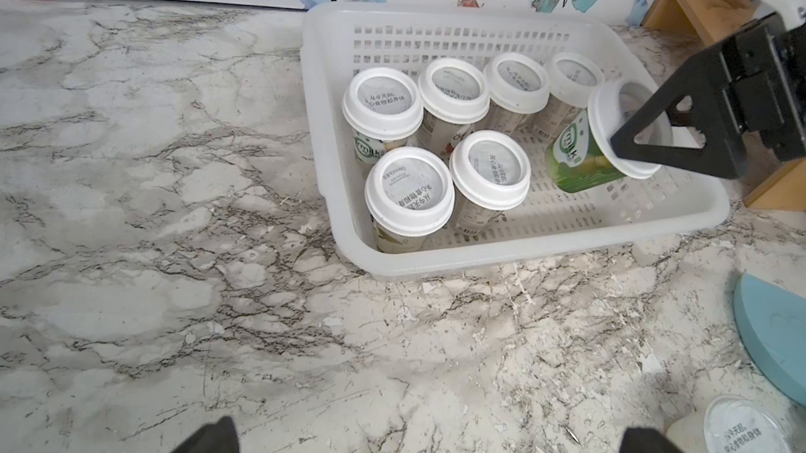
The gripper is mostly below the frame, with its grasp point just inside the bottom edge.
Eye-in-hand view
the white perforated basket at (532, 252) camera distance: 0.282m
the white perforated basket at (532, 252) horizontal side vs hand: right
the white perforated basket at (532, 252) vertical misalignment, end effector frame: down: 0.062m
